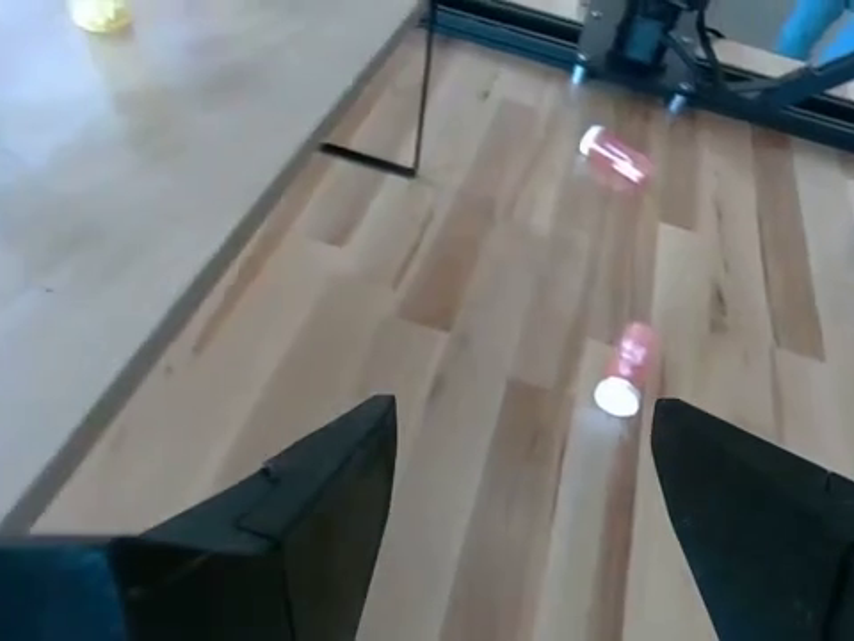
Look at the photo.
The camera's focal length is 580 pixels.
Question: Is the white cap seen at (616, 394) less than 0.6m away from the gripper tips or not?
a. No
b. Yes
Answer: b

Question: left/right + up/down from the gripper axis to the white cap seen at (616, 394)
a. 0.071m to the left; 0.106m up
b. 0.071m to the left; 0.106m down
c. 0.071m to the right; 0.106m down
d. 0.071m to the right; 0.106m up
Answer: c

